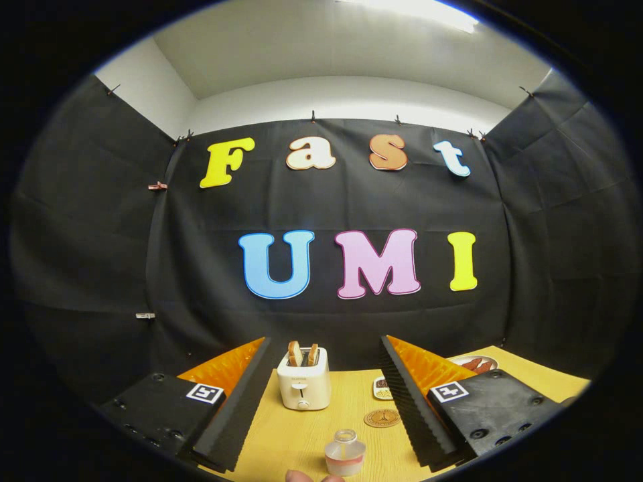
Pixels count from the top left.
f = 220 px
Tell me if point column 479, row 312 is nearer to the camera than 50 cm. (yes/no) No
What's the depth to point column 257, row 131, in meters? 1.026
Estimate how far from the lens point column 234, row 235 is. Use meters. 0.857
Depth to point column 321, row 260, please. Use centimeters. 83.5
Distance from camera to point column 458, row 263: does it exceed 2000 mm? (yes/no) No
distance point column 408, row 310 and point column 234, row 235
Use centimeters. 78.7
